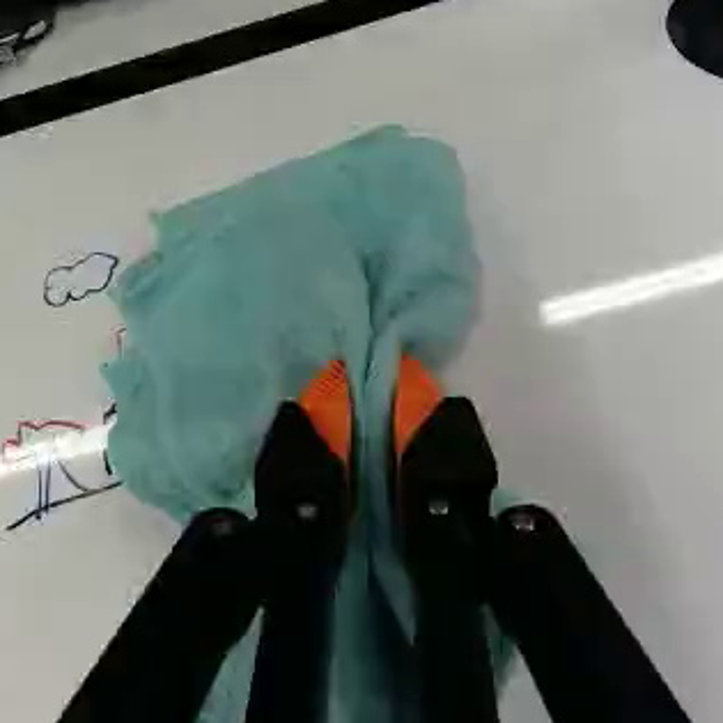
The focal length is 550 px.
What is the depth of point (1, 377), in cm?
26.3
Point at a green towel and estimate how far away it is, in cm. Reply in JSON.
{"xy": [333, 255], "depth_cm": 21.8}
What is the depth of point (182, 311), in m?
0.213
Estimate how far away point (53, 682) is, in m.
0.200
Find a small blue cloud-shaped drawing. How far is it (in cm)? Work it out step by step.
Location: (83, 278)
Edges: (44, 293), (118, 264)
Apparent span = sqrt((118 - 44)^2 + (293 - 264)^2) = 79 px
Real span: about 4.1 cm
Depth = focal length * real span / apparent span = 550 * 4.1 / 79 = 28.5 cm
